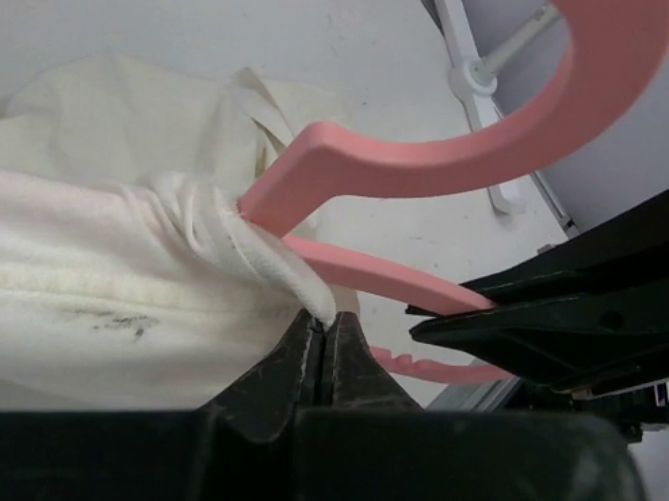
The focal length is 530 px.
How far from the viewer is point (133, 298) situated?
150mm

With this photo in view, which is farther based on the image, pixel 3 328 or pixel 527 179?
pixel 527 179

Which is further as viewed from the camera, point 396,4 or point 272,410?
point 396,4

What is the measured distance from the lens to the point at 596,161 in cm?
70.4

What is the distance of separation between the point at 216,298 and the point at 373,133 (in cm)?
46.3

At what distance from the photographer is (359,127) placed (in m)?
0.583

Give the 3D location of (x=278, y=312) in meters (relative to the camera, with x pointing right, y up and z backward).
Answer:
(-0.017, -0.019, -0.162)

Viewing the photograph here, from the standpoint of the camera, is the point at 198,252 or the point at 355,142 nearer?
the point at 355,142

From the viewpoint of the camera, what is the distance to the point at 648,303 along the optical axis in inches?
7.61

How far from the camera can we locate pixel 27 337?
142 mm

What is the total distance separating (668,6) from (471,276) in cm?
53.6

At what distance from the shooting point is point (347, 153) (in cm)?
11.6

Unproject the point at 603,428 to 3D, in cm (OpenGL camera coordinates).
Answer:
(1.8, -1.2, -3.4)

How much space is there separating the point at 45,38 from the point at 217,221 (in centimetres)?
40.5

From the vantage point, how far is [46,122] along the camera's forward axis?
356 mm

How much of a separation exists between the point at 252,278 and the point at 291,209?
0.074 feet

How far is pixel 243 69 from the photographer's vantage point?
492mm

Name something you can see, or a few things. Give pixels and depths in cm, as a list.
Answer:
- cream cotton t-shirt [76, 285]: 14.4 cm
